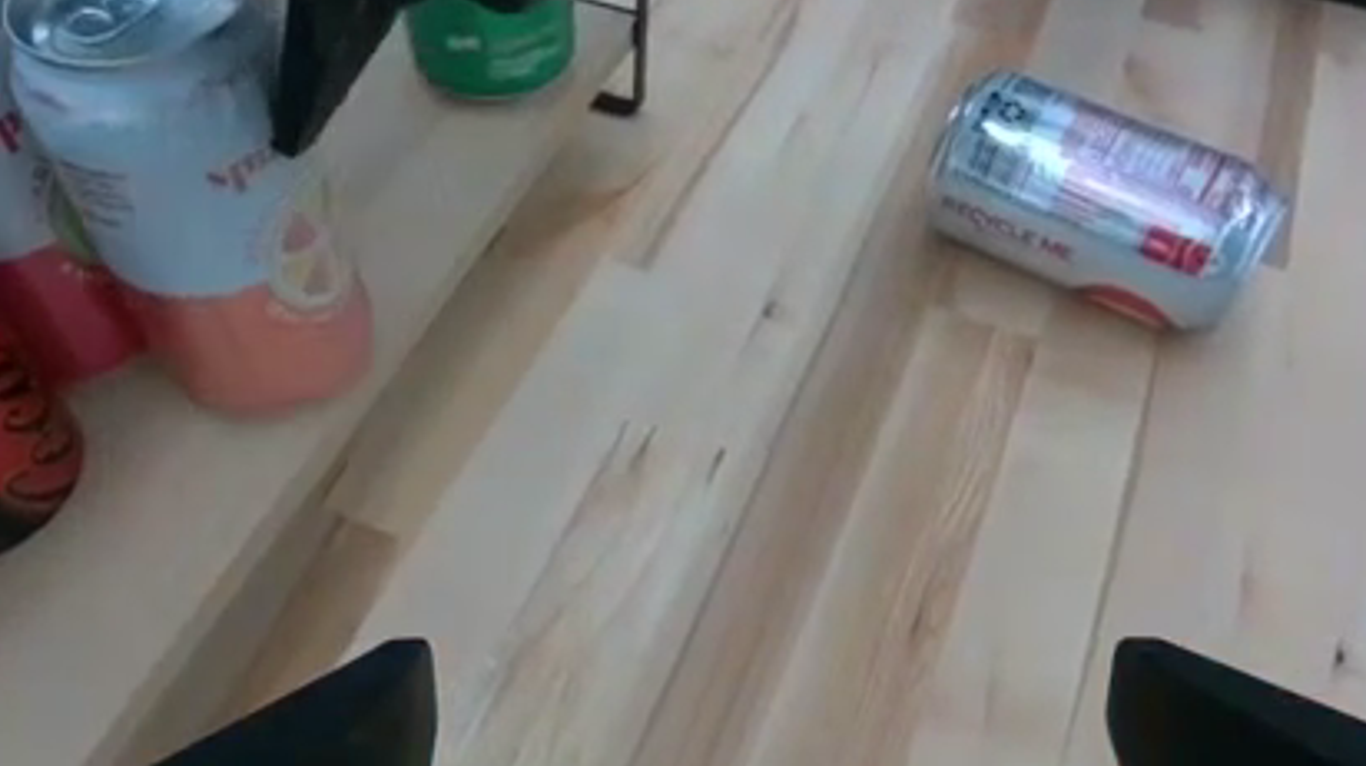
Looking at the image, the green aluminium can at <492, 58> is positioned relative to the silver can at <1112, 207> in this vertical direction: up.
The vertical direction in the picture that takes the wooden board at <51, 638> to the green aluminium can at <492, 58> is up.
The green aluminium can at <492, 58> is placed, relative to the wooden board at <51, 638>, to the right in this shot.
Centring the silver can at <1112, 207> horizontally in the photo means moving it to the left.
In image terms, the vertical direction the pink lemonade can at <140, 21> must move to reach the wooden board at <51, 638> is down.
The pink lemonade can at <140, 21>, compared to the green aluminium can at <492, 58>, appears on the left side in the image.
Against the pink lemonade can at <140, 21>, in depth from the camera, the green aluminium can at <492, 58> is farther.
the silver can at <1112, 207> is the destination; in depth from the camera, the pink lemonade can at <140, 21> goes farther
